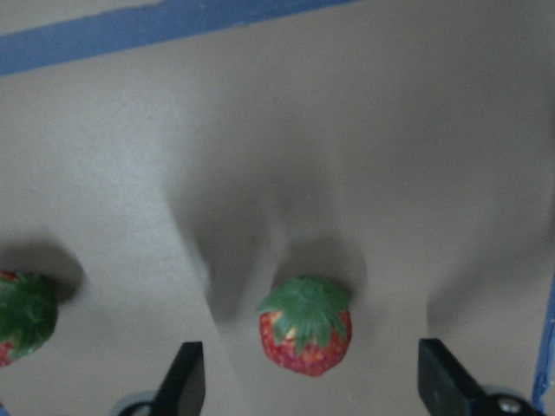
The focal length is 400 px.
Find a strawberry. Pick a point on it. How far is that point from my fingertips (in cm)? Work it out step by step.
Where the fingertips would meet: at (309, 354), depth ≈ 16.0 cm
Strawberry: at (305, 318), depth ≈ 12.3 cm
Ahead = object depth - fingertip depth = 12.3 - 16.0 = -3.7 cm
Right of the fingertips ≈ -0.4 cm
Down from the fingertips ≈ -2.4 cm
Straight-line distance = sqrt(ahead^2 + right^2 + down^2) = sqrt((-3.7)^2 + (-0.4)^2 + (-2.4)^2) = 4.4 cm
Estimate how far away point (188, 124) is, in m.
0.118
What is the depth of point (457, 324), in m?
0.154
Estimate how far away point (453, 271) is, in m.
0.142
